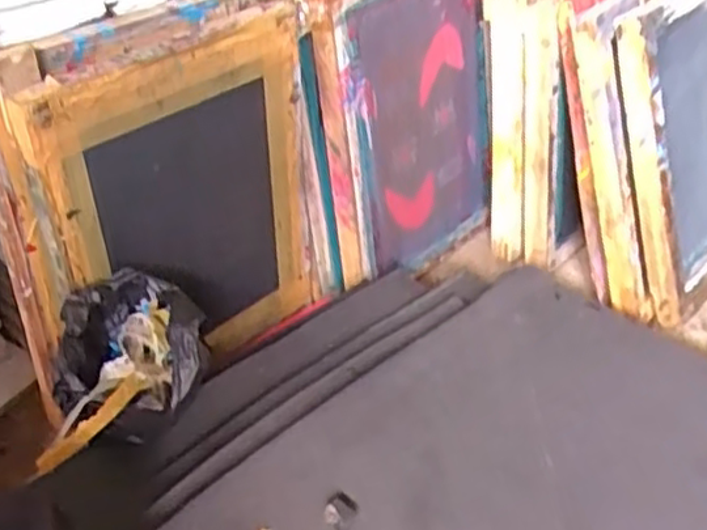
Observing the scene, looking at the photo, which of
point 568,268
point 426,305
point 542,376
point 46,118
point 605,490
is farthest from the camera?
point 568,268

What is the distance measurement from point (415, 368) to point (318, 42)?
393mm

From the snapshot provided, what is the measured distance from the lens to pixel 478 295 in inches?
40.18

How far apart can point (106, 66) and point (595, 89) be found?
61.8cm

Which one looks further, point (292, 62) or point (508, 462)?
point (292, 62)

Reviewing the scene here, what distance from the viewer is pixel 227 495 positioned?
2.412 feet

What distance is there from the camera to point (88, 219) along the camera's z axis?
81.9 centimetres

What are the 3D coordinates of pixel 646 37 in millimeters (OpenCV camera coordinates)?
(359, -283, 1026)

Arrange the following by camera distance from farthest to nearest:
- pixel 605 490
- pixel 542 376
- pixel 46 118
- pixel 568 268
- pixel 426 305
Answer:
pixel 568 268
pixel 426 305
pixel 542 376
pixel 605 490
pixel 46 118

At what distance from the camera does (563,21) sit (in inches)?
41.06

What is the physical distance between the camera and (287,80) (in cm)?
93.3

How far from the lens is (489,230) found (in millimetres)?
1304

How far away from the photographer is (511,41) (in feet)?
3.697

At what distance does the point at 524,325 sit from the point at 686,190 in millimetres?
431

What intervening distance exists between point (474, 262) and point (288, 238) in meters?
0.356

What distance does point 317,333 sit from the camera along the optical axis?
963 millimetres

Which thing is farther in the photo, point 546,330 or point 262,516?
point 546,330

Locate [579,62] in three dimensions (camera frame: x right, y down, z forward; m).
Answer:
(0.284, -0.258, 1.044)

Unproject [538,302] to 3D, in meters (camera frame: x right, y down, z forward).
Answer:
(0.217, 0.044, 0.981)

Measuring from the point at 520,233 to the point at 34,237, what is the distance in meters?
0.746

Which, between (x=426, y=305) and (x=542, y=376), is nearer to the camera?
(x=542, y=376)

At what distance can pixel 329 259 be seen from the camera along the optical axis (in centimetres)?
113.2

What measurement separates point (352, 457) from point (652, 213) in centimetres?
57.3
